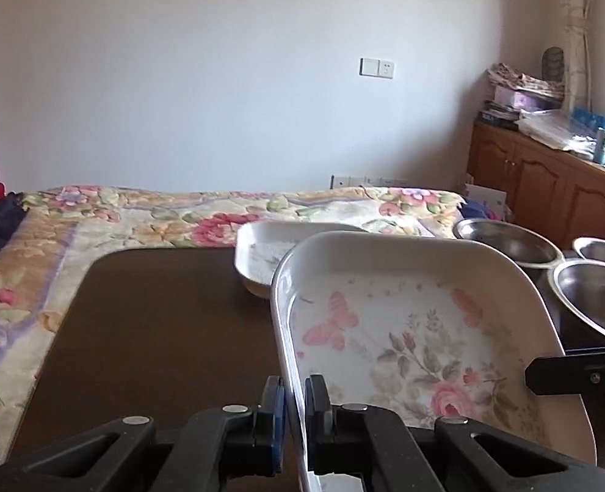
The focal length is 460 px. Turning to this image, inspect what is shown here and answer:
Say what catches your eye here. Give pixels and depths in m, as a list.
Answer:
- bed [9,298]: 0.712 m

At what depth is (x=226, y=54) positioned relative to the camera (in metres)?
1.942

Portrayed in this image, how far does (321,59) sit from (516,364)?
2057 millimetres

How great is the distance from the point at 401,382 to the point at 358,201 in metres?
1.302

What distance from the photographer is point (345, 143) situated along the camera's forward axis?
2.228 m

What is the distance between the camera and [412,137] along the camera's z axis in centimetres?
227.0

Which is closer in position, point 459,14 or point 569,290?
point 569,290

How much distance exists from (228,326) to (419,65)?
2114mm

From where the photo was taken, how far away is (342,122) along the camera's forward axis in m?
2.179

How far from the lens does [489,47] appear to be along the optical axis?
2.123 metres

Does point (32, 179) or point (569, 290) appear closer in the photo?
point (569, 290)

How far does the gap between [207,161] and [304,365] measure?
205.9 centimetres

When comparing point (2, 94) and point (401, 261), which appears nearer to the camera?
point (401, 261)

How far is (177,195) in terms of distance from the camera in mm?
1410

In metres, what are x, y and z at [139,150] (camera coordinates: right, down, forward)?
(-0.769, -0.464, 2.040)

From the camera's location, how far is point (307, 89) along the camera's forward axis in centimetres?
208.4

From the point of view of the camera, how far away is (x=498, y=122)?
211.7 cm

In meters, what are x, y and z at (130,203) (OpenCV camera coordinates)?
(-0.516, -0.133, 1.307)
